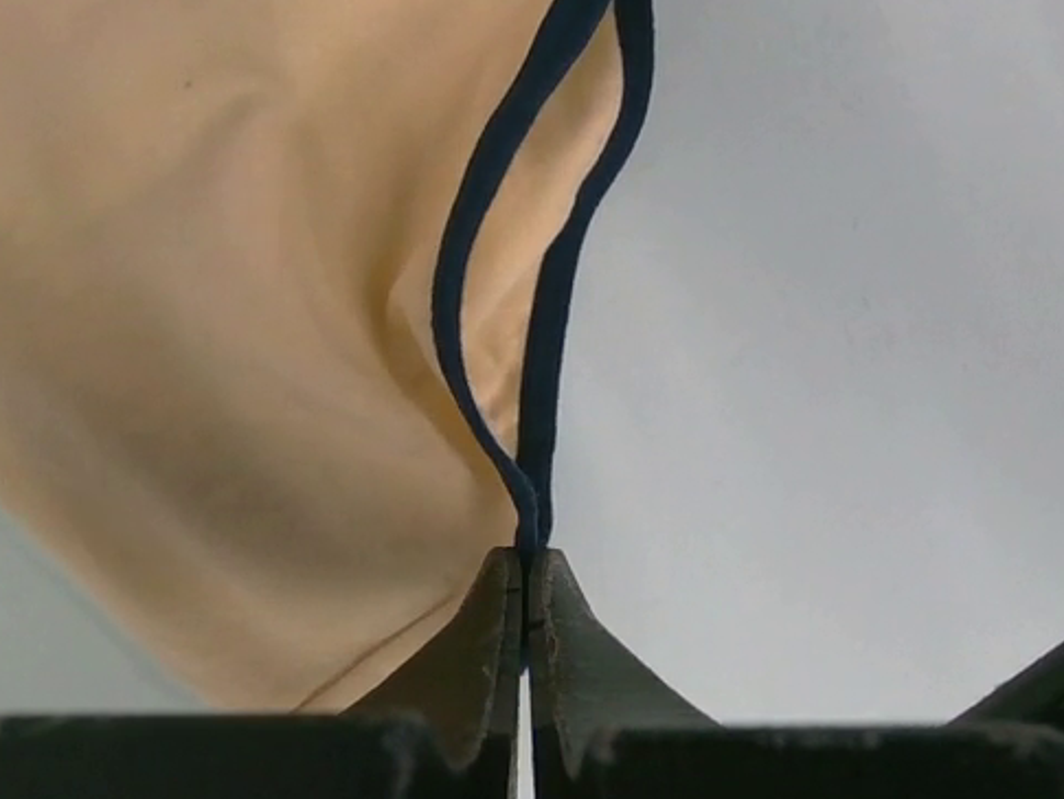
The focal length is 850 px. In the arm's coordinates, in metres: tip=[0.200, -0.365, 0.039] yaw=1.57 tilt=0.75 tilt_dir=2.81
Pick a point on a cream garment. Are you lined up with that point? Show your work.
Cream garment: pixel (145, 174)
Going straight down, the gripper lands at: (490, 524)
Error right in the picture ~ -0.059 m
Error up in the picture ~ 0.065 m
Picture right, in the arm's axes = (cos(yaw), sin(yaw)) = (cos(1.57), sin(1.57)) = (0.001, 1.000)
Picture up, in the arm's axes = (-sin(yaw), cos(yaw)) = (-1.000, 0.001)
Move = error right * picture right + error up * picture up = -0.059 * (0.001, 1.000) + 0.065 * (-1.000, 0.001) = (-0.065, -0.059) m
Goal = tip + move = (0.200, -0.365) + (-0.065, -0.059) = (0.135, -0.424) m
Length of the move = sqrt((-0.065)**2 + (-0.059)**2) = 0.088 m
Lined up (within 0.02 m)? 0.088 >= 0.02, so no
